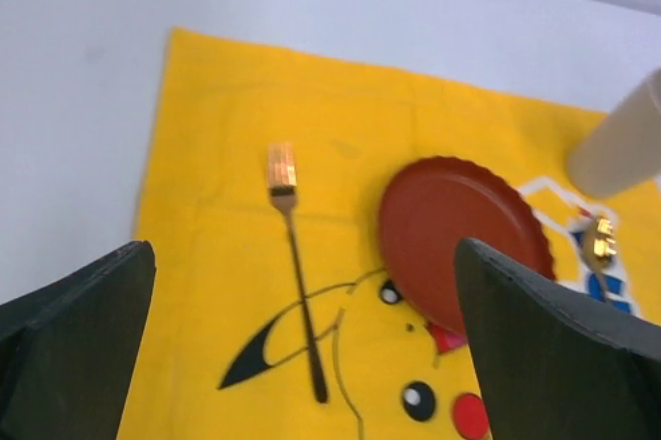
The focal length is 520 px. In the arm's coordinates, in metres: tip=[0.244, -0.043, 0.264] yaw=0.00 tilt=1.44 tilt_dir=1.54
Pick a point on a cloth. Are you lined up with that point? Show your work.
Cloth: pixel (221, 409)
Spot straight below the gripper: (214, 403)
Offset right in the image ≈ 0.005 m
Offset up in the image ≈ -0.004 m
Image right, in the arm's axes = (cos(yaw), sin(yaw)) = (cos(0.00), sin(0.00)) = (1.000, 0.000)
Image up, in the arm's axes = (-sin(yaw), cos(yaw)) = (0.000, 1.000)
Move = offset right × image right + offset up × image up = 0.005 × (1.000, 0.000) + (-0.004) × (0.000, 1.000) = (0.005, -0.004) m
Target = tip + move = (0.244, -0.043) + (0.005, -0.004) = (0.249, -0.047) m
Length of the move = √(0.005² + (-0.004)²) = 0.006 m
Lined up (within 0.02 m)? 0.006 < 0.02, so yes
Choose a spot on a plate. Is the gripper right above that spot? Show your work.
Plate: pixel (442, 199)
Spot straight below the gripper: (214, 403)
Offset right in the image ≈ 0.193 m
Offset up in the image ≈ 0.188 m
Image right, in the arm's axes = (cos(yaw), sin(yaw)) = (cos(0.00), sin(0.00)) = (1.000, 0.000)
Image up, in the arm's axes = (-sin(yaw), cos(yaw)) = (0.000, 1.000)
Move = offset right × image right + offset up × image up = 0.193 × (1.000, 0.000) + 0.188 × (0.000, 1.000) = (0.193, 0.188) m
Target = tip + move = (0.244, -0.043) + (0.193, 0.188) = (0.437, 0.145) m
Length of the move = √(0.193² + 0.188²) = 0.269 m
Lined up (within 0.02 m)? 0.269 ≥ 0.02, so no
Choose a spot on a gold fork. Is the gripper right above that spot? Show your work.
Gold fork: pixel (281, 162)
Spot straight below the gripper: (214, 403)
Offset right in the image ≈ 0.039 m
Offset up in the image ≈ 0.203 m
Image right, in the arm's axes = (cos(yaw), sin(yaw)) = (cos(0.00), sin(0.00)) = (1.000, 0.000)
Image up, in the arm's axes = (-sin(yaw), cos(yaw)) = (0.000, 1.000)
Move = offset right × image right + offset up × image up = 0.039 × (1.000, 0.000) + 0.203 × (0.000, 1.000) = (0.039, 0.203) m
Target = tip + move = (0.244, -0.043) + (0.039, 0.203) = (0.283, 0.160) m
Length of the move = √(0.039² + 0.203²) = 0.207 m
Lined up (within 0.02 m)? 0.207 ≥ 0.02, so no
